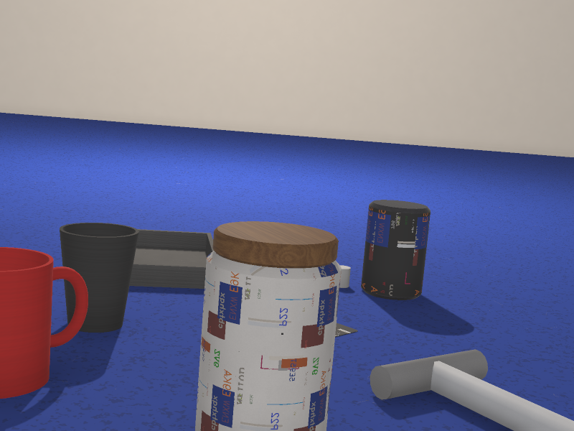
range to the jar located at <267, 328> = 49 centimeters
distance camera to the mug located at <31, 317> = 59 centimeters
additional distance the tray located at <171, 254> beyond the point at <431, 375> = 43 centimeters
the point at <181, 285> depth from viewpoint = 94 centimeters
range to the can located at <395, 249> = 95 centimeters
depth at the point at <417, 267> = 96 centimeters
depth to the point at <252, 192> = 181 centimeters
